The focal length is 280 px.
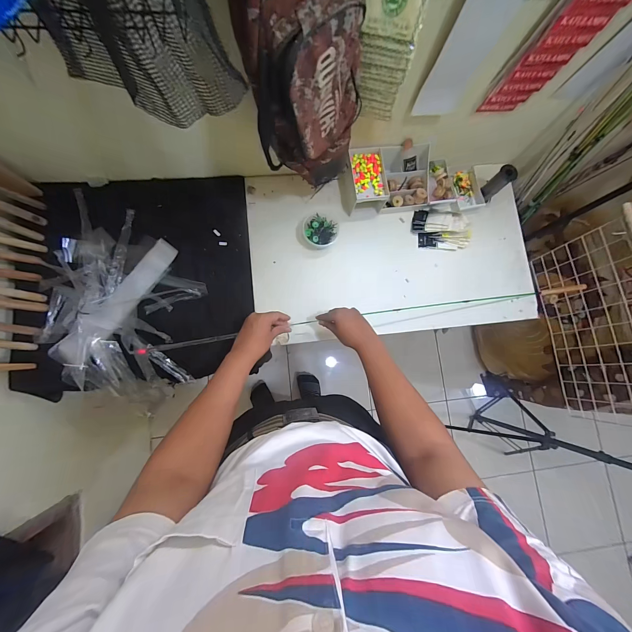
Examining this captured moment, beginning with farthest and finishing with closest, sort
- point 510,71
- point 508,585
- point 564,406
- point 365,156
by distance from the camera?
point 564,406 > point 365,156 > point 510,71 > point 508,585

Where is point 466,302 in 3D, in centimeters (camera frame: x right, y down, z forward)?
(41.2, -3.6, 77.8)

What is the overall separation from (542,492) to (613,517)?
0.396 metres

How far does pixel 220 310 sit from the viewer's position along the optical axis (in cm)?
74.5

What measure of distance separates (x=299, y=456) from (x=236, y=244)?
0.611m

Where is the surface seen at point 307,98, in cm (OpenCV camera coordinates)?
(-1.3, -32.6, 42.7)

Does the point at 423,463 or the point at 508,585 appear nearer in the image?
the point at 508,585

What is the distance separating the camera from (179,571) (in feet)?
0.666

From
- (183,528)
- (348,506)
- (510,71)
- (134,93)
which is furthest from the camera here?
(510,71)

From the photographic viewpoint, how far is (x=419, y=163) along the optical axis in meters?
0.793

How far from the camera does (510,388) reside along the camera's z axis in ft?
4.294

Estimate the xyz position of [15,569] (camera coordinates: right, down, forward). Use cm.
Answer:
(-59.6, 50.4, 56.6)

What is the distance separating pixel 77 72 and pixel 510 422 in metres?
1.728

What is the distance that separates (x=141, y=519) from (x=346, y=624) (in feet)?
0.683

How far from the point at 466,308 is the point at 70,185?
110.9cm

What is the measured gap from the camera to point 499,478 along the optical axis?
5.147ft

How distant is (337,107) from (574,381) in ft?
3.787

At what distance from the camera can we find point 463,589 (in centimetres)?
19.0

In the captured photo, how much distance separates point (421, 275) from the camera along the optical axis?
0.849 meters

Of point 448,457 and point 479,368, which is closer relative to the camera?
point 448,457

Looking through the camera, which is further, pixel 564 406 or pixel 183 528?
pixel 564 406

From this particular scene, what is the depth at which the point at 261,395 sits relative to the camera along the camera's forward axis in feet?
4.482

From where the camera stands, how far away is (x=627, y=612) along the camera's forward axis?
4.611ft
